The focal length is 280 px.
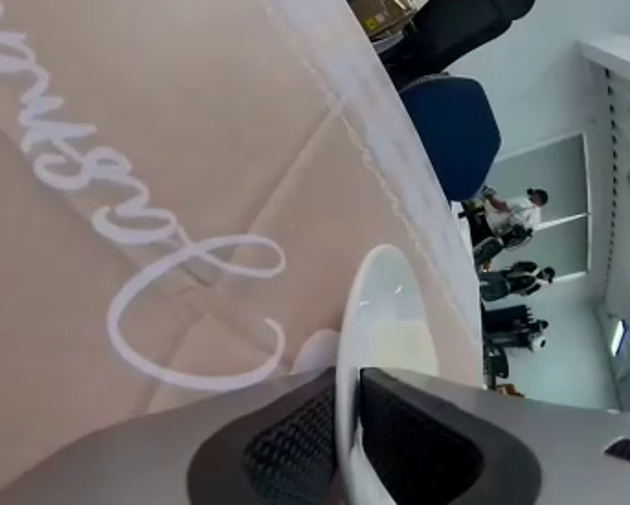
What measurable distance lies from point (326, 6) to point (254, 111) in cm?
19.5

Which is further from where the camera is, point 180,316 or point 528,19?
point 528,19

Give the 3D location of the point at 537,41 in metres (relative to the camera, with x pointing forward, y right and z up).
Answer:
(1.953, 2.367, 2.305)

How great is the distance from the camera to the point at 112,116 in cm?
6.6

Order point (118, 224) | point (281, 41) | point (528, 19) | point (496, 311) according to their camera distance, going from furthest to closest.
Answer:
point (496, 311) → point (528, 19) → point (281, 41) → point (118, 224)

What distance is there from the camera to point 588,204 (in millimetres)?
2984

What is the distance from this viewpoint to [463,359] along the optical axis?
29.5cm

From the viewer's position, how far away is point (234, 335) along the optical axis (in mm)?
86

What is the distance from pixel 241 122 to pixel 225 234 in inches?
1.97

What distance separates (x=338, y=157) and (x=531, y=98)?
3.821 m

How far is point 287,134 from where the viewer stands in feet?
0.428

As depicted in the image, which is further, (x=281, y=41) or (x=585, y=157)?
(x=585, y=157)

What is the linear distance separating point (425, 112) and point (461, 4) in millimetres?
455

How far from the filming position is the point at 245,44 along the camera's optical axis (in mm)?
116

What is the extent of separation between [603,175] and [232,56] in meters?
4.872

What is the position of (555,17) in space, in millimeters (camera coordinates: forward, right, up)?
(1683, 2484, 2496)

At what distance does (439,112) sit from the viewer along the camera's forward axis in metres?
0.732

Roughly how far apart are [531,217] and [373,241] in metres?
3.233

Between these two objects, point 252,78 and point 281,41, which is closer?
point 252,78

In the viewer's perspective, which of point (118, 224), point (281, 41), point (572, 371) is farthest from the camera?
point (572, 371)

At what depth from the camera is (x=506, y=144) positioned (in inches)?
116.53

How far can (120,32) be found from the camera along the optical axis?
0.068 metres

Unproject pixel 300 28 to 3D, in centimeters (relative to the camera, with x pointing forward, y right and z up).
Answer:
(16.2, -1.4, 15.7)
